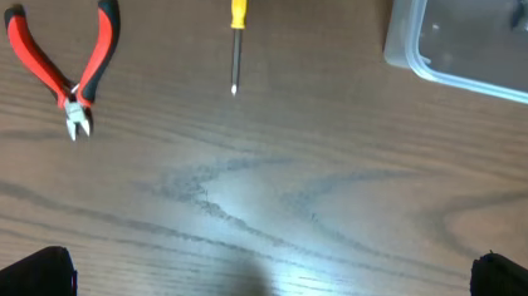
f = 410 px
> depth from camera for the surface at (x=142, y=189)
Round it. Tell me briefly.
That's 33cm.
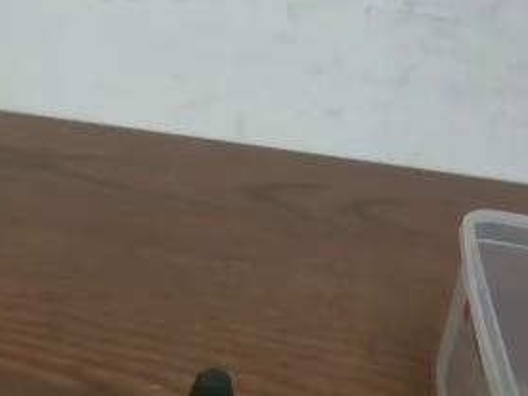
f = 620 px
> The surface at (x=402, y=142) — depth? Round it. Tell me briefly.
It's 61cm away.
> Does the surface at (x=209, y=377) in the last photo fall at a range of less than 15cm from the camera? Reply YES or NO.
NO
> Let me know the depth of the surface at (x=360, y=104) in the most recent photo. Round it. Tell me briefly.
Its depth is about 59cm.
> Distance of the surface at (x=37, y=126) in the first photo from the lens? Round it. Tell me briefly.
The camera is 33cm from the surface at (x=37, y=126) in the first photo.
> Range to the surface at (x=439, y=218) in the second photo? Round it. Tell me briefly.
53cm from the camera.
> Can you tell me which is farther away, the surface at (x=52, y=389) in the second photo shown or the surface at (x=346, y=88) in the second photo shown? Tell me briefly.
The surface at (x=346, y=88) in the second photo shown is the farther one.
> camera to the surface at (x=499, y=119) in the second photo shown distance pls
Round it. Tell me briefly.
Estimated at 59cm.
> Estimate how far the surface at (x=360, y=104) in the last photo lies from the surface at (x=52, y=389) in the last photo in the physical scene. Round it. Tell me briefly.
Roughly 39cm.
